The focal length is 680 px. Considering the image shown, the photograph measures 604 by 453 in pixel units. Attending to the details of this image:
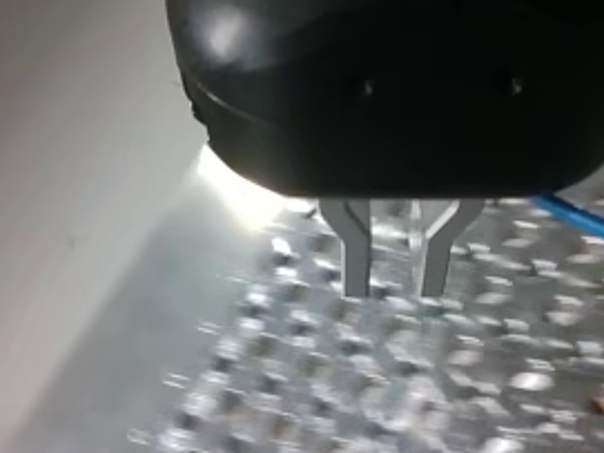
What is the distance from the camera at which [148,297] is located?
24.5 centimetres

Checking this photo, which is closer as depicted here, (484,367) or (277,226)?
(484,367)

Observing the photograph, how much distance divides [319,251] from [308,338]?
0.104ft

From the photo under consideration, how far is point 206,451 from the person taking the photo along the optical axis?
0.20 meters

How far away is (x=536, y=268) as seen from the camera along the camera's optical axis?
19.3 centimetres

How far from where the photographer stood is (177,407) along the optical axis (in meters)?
0.21

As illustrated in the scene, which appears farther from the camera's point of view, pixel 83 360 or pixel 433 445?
pixel 83 360

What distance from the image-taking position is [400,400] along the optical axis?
0.19 m

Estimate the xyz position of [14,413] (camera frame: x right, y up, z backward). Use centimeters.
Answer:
(-10.1, -6.6, -24.3)

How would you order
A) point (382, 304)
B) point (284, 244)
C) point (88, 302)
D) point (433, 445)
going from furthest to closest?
point (88, 302)
point (284, 244)
point (382, 304)
point (433, 445)

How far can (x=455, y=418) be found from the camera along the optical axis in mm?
178

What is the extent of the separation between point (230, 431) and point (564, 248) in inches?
4.43

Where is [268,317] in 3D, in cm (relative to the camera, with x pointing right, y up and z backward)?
(-1.1, -3.0, -22.0)

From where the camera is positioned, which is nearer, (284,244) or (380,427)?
(380,427)

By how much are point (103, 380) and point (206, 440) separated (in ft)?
0.16

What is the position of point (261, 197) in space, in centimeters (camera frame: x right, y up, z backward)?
(-1.5, 1.1, -25.0)

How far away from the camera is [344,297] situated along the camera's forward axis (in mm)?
212

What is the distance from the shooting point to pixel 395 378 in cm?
19.1

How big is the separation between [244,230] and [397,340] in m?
0.07

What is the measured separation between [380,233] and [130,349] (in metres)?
0.10

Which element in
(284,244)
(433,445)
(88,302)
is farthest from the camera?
(88,302)

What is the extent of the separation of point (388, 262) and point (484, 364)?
4.6 centimetres

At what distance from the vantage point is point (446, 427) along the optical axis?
178 mm
